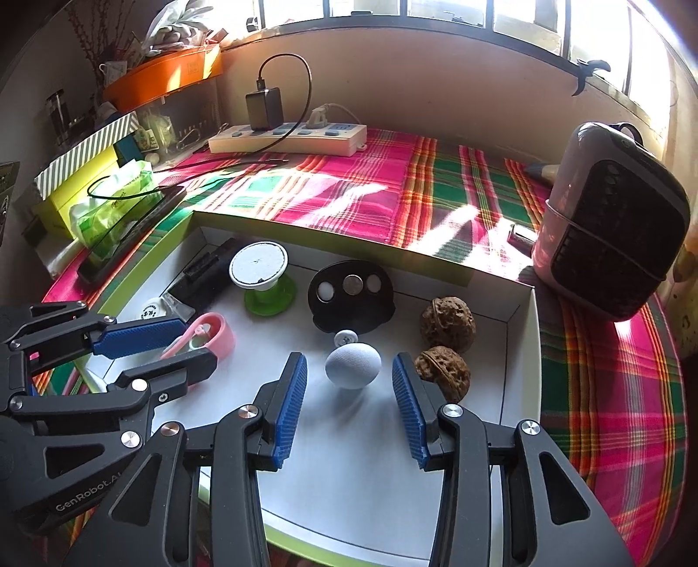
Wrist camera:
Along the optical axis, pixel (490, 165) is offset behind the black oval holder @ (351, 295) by 17 centimeters.
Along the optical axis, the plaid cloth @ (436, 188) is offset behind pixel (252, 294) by 10 centimeters.
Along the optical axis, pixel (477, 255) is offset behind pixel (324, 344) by 5 centimeters.
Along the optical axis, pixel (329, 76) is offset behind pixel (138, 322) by 25 centimeters.
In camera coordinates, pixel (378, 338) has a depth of 14 centimeters.
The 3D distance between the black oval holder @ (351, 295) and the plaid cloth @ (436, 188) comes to 19 centimeters.
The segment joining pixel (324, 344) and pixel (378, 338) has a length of 3 centimeters.
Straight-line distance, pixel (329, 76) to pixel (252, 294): 44 centimeters.
